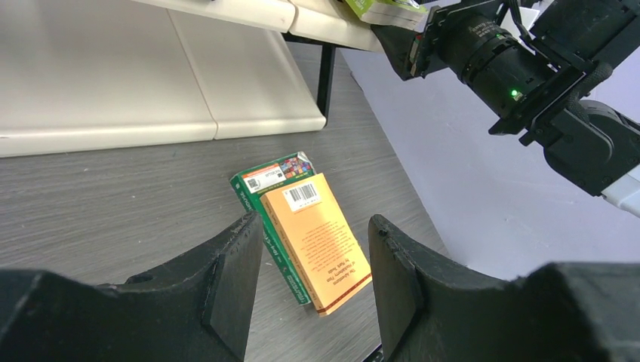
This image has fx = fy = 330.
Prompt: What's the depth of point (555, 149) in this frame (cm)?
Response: 28.1

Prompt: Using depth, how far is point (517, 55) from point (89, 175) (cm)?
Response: 44.2

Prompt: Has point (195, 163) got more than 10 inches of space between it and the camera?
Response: Yes.

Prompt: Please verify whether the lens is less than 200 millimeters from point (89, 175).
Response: No.

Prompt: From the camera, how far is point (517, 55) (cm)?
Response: 29.1

